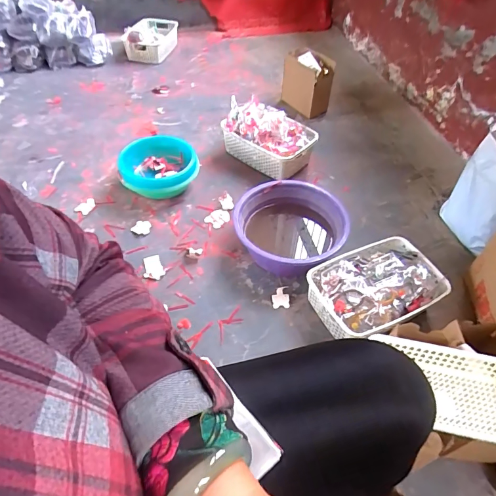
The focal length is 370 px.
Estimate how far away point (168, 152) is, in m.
1.10
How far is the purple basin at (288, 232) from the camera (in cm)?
99.4
